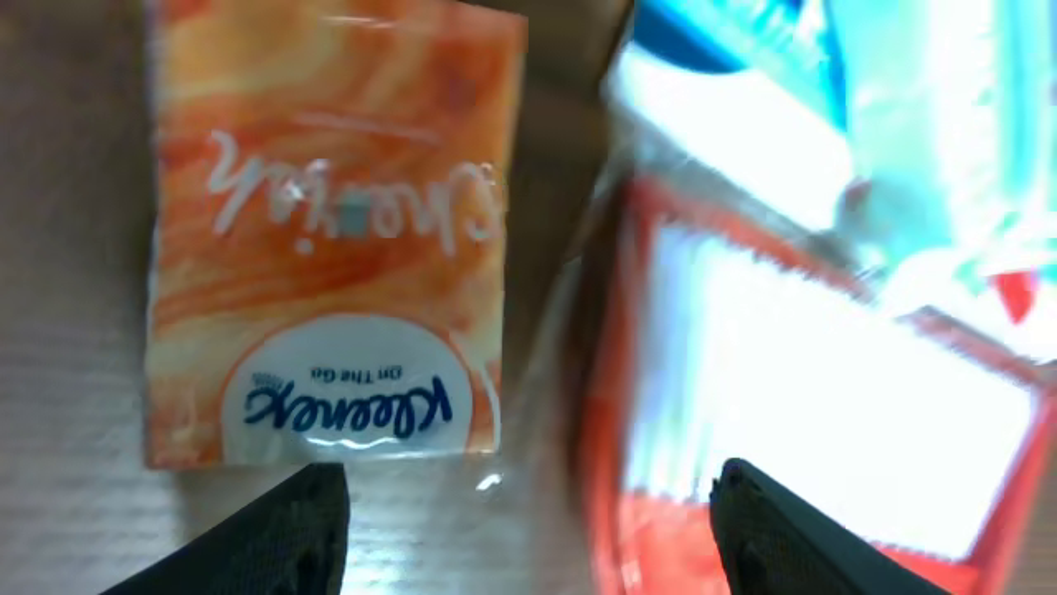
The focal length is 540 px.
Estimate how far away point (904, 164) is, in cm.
12.6
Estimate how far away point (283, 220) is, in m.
0.08
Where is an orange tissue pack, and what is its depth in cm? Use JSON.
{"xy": [322, 248], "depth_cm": 7.9}
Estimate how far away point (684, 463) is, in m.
0.13
